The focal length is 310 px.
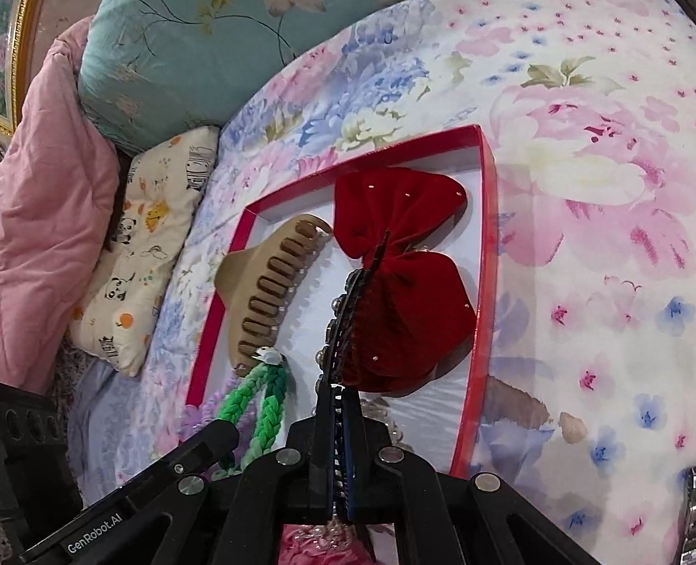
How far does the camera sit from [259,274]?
20.6cm

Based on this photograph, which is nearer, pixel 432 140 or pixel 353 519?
pixel 353 519

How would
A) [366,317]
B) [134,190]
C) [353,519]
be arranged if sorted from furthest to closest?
[134,190] > [366,317] > [353,519]

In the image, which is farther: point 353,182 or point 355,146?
point 355,146

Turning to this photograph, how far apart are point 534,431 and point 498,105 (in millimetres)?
192

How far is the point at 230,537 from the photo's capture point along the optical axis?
0.143 feet

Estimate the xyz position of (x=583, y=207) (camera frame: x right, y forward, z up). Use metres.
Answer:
(0.110, 0.114, 0.038)

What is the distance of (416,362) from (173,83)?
1.723 ft

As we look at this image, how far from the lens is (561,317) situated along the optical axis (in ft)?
0.35

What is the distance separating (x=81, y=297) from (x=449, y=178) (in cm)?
58.6

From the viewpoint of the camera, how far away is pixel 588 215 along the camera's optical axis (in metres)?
0.11

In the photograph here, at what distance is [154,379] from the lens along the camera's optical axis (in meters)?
0.34

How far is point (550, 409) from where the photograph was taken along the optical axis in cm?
9.8

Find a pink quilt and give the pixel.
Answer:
[17, 218]

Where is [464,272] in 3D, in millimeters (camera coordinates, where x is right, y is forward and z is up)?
(56, 144, 6)

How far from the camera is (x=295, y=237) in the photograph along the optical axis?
0.20 meters

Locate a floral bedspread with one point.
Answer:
[608,177]

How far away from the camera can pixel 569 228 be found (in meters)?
0.12

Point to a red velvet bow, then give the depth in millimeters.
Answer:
(404, 279), 144 millimeters

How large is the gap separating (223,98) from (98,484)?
2.352ft
